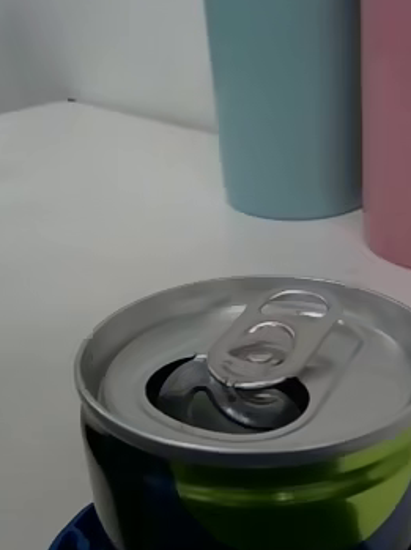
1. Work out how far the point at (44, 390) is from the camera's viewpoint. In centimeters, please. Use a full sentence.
Measured from the camera, the point at (44, 390) is 36.5 centimeters away.
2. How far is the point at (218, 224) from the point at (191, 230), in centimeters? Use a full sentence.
In the real scene, the point at (218, 224) and the point at (191, 230) are separated by 2.6 centimeters, point to point.
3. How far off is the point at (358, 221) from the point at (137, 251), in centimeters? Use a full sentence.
The direct distance between the point at (137, 251) and the point at (358, 221) works out to 19.1 centimeters.
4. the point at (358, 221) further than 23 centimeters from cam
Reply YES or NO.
YES.
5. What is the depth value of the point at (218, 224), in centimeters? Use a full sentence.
The image puts the point at (218, 224) at a depth of 55.9 centimeters.
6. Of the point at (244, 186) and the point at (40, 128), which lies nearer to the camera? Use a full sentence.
Between the point at (40, 128) and the point at (244, 186), the nearer to the camera turns out to be the point at (244, 186).
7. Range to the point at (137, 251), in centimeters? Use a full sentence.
The distance between the lens and the point at (137, 251) is 52.2 centimeters.
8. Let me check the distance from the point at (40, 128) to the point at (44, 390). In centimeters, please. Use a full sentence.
In the real scene, the point at (40, 128) and the point at (44, 390) are separated by 64.7 centimeters, point to point.
